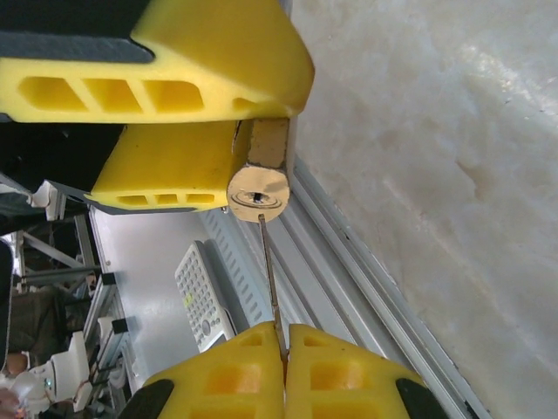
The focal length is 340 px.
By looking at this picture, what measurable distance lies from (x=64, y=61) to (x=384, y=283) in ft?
0.730

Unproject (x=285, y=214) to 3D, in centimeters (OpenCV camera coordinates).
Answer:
(0.6, 0.1, 31.4)

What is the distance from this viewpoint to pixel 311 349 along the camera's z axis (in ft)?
0.248

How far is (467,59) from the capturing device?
0.632 ft

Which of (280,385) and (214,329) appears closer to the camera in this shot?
(280,385)

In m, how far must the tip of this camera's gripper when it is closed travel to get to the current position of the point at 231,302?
0.302

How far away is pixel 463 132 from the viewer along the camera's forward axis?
0.642 feet

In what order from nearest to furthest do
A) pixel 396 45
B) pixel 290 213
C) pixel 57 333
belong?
pixel 396 45
pixel 290 213
pixel 57 333

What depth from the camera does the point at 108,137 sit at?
117 mm

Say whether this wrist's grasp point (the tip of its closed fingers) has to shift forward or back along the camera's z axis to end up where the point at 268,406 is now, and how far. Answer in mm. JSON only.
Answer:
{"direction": "back", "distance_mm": 37}

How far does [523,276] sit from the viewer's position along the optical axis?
17.5 centimetres

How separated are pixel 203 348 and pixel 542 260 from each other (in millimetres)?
349

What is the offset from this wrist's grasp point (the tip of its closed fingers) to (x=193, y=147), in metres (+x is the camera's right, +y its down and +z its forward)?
(-0.031, -0.058, 0.027)

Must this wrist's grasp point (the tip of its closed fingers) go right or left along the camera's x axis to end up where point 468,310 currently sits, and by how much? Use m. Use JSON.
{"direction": "right", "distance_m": 0.108}

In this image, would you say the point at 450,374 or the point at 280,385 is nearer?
the point at 280,385

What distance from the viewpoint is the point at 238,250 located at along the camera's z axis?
37.3 centimetres

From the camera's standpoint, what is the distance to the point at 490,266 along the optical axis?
0.612 feet

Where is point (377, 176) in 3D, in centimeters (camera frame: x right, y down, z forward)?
(6.9, -2.5, 23.9)

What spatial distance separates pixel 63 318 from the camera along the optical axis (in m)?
2.511

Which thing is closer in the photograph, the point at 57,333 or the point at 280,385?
the point at 280,385

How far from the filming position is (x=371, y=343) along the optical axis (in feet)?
0.800

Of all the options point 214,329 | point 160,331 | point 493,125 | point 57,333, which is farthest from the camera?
point 57,333

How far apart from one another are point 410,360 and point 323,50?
0.238 meters

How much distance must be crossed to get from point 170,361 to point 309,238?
0.362 metres

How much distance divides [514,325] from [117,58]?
0.211 meters

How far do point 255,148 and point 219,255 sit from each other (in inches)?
13.39

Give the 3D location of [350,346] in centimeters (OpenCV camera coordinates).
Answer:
(1.6, 3.0, 7.8)
